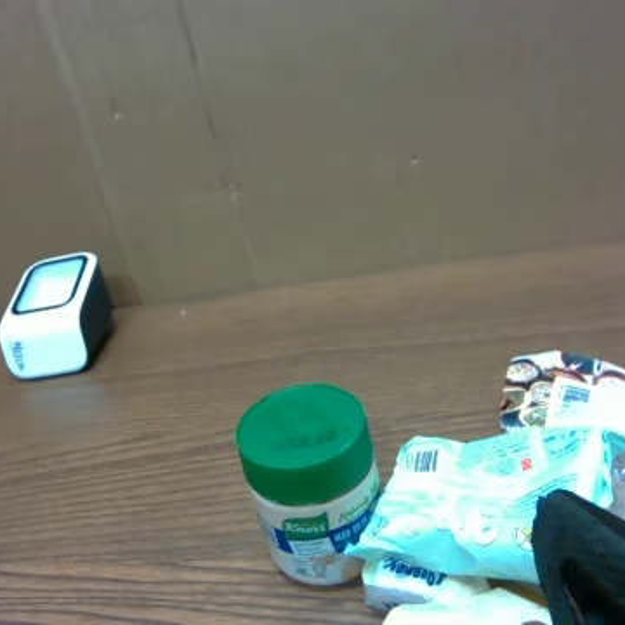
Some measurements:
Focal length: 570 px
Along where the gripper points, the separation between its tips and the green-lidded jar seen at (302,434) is 150 millimeters.
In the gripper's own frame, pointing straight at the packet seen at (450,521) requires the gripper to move down.
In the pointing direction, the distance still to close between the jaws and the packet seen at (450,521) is 111 millimeters.
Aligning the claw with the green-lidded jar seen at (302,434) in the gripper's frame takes 17 millimeters right and 96 millimeters down.
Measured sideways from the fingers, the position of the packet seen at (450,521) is 79 millimeters right.
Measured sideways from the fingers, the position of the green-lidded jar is 17 millimeters right.
